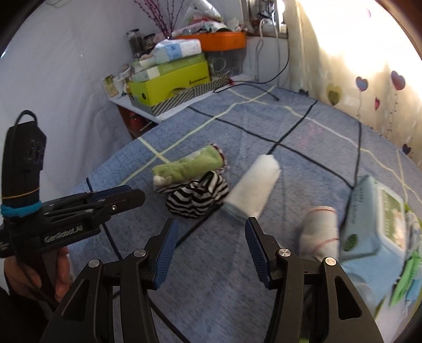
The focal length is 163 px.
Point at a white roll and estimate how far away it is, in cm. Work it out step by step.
Position in the image: (253, 190)
Edges: (242, 177), (269, 196)
Size in the image = √((269 - 242)² + (196 - 177)²) = 33 px
Real size ≈ 4.5 cm
Depth = focal length × real size / size in the image = 163 × 4.5 / 33 = 22.2 cm
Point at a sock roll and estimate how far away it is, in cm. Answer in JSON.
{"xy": [320, 232], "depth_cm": 13.3}
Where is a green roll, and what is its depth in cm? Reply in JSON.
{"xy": [190, 165], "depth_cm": 22.2}
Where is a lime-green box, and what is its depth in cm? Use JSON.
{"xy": [171, 84], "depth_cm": 45.7}
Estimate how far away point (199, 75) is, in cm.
51.4
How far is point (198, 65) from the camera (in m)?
0.482
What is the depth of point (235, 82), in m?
0.523
